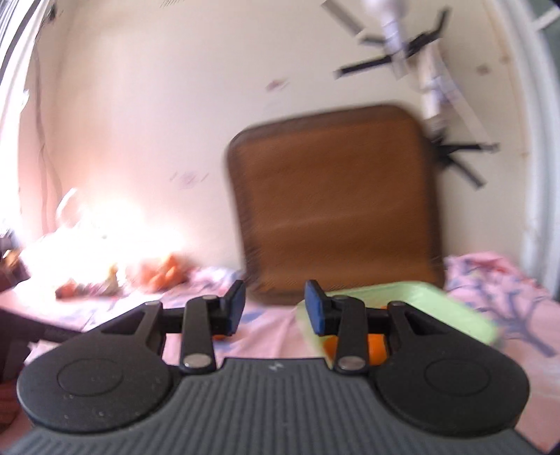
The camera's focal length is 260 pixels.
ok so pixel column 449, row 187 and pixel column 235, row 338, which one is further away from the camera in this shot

Pixel column 449, row 187.

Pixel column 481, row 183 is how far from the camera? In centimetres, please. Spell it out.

Thirty-nine centimetres.

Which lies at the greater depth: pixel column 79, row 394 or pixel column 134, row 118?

Pixel column 134, row 118.

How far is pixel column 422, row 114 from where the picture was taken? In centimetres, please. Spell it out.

Forty centimetres.

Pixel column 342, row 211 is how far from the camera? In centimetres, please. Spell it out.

Forty-five centimetres.

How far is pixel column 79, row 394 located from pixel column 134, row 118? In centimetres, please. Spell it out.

Sixty-five centimetres.

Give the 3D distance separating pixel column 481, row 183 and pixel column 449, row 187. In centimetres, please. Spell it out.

Eight centimetres.

